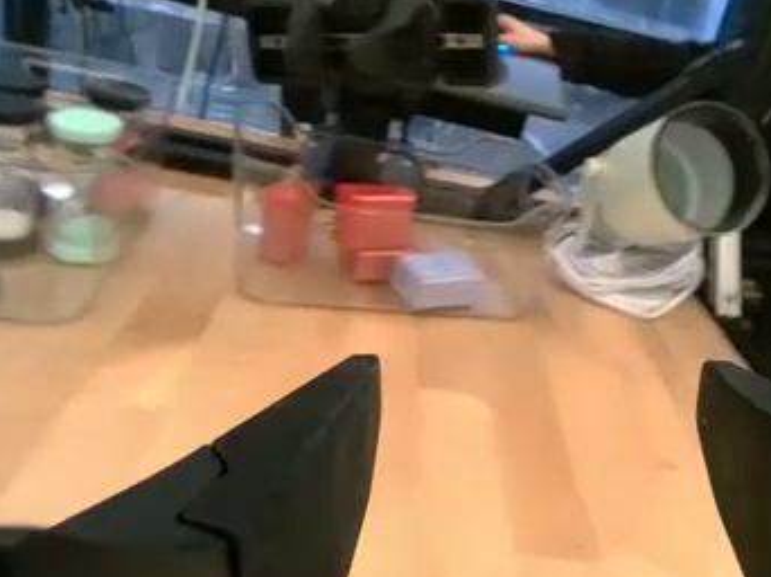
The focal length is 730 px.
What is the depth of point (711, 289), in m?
0.71
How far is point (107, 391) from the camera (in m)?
0.40
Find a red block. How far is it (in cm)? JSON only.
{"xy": [375, 206], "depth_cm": 55.7}
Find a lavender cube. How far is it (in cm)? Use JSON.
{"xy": [440, 280], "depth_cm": 56.4}
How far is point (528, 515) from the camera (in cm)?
38.7
